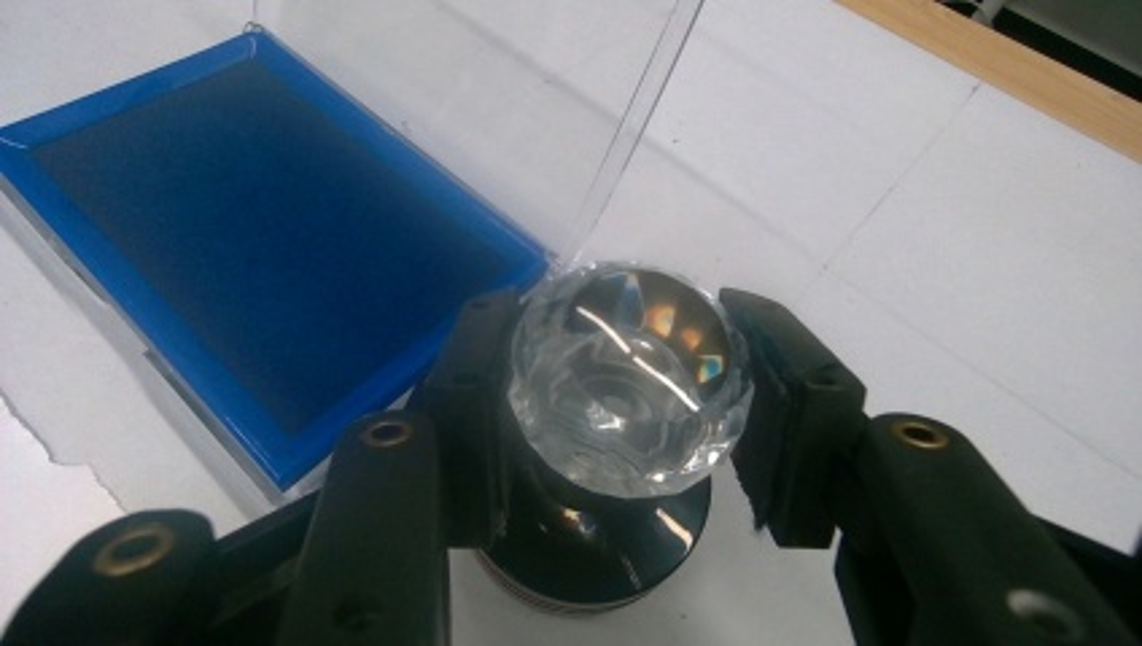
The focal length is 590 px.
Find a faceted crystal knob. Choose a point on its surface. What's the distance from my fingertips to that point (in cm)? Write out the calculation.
Where the fingertips would meet: at (616, 356), depth ≈ 11.2 cm
Faceted crystal knob: at (631, 388), depth ≈ 8.5 cm
Ahead = object depth − fingertip depth = 8.5 − 11.2 = -2.7 cm
Right of the fingertips ≈ 0.0 cm
Down from the fingertips ≈ 0.3 cm
Straight-line distance = √(ahead² + right² + down²) = √((-2.7)² + 0.0² + 0.3²) = 2.7 cm
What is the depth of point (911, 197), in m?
0.210
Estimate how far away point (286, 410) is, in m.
0.125
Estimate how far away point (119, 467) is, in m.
0.129
